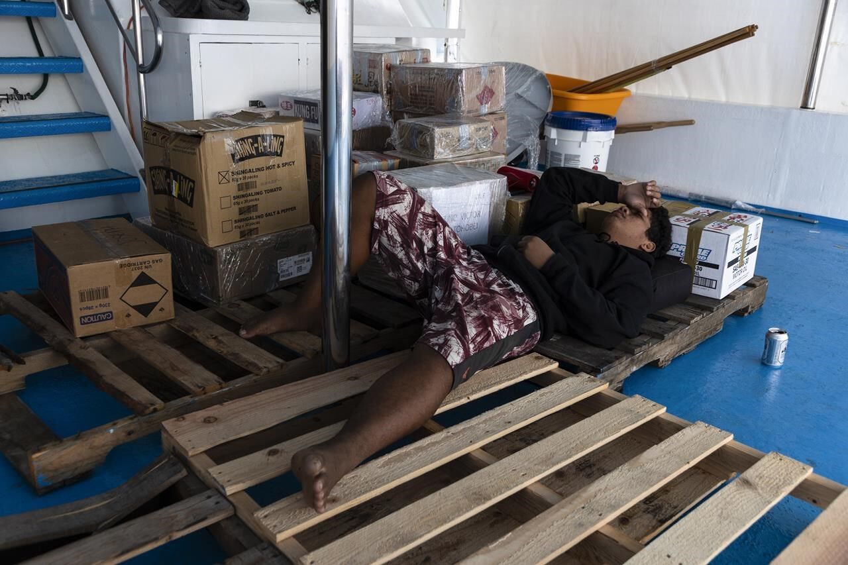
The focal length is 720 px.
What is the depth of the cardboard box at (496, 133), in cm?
387.5
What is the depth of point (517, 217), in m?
3.12
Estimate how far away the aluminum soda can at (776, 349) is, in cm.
275.2
